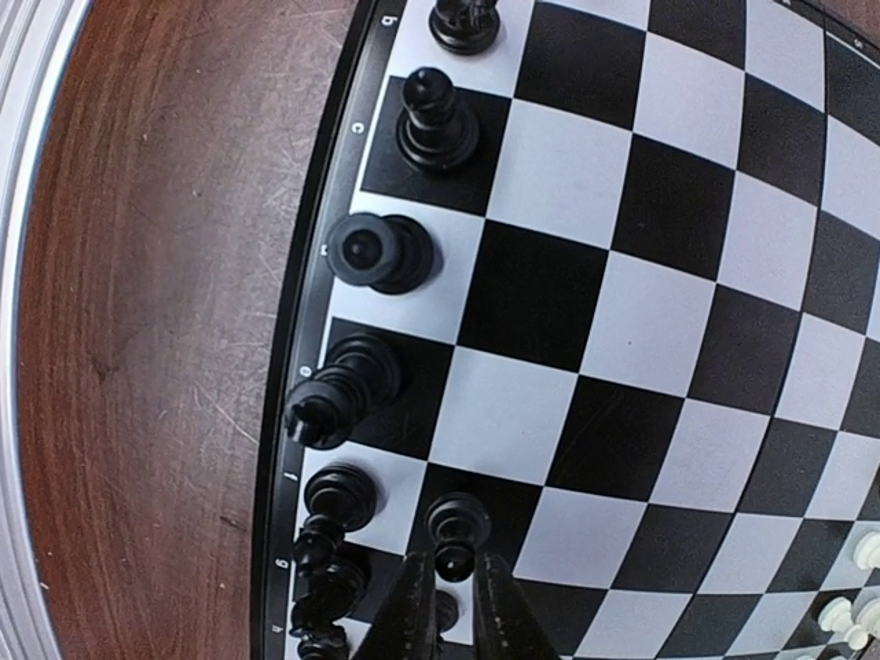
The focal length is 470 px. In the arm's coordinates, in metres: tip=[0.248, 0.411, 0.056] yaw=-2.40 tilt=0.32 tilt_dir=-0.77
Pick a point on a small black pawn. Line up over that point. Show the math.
Small black pawn: at (459, 525)
Going straight down, the gripper lands at: (456, 518)
Error right in the image: about 0.001 m
Error up in the image: about 0.009 m
Image right, in the arm's axes = (cos(yaw), sin(yaw)) = (cos(-2.40), sin(-2.40)) = (-0.737, -0.675)
Image up, in the arm's axes = (-sin(yaw), cos(yaw)) = (0.675, -0.737)
Move = error right * image right + error up * image up = 0.001 * (-0.737, -0.675) + 0.009 * (0.675, -0.737) = (0.005, -0.007) m
Goal = tip + move = (0.248, 0.411) + (0.005, -0.007) = (0.253, 0.404) m
Length of the move = sqrt(0.005^2 + (-0.007)^2) = 0.009 m
Already lined up (within 0.02 m)? 0.009 < 0.02, so yes
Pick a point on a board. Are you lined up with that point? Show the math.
Board: at (637, 344)
Going straight down, the gripper lands at: (456, 518)
Error right in the image: about 0.047 m
Error up in the image: about 0.047 m
Image right, in the arm's axes = (cos(yaw), sin(yaw)) = (cos(-2.40), sin(-2.40)) = (-0.737, -0.675)
Image up, in the arm's axes = (-sin(yaw), cos(yaw)) = (0.675, -0.737)
Move = error right * image right + error up * image up = 0.047 * (-0.737, -0.675) + 0.047 * (0.675, -0.737) = (-0.003, -0.066) m
Goal = tip + move = (0.248, 0.411) + (-0.003, -0.066) = (0.245, 0.345) m
Length of the move = sqrt((-0.003)^2 + (-0.066)^2) = 0.066 m
Lined up (within 0.02 m)? 0.066 >= 0.02, so no
